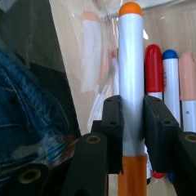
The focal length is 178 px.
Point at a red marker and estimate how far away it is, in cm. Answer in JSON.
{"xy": [154, 68], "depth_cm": 16.9}
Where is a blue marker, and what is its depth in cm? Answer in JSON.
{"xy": [170, 77], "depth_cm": 16.7}
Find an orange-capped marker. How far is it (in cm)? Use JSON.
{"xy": [131, 61], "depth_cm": 12.0}
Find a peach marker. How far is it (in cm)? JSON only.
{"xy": [189, 77], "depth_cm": 16.7}
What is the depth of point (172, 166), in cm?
8.1
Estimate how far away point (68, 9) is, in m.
0.197
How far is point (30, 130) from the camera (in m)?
0.241
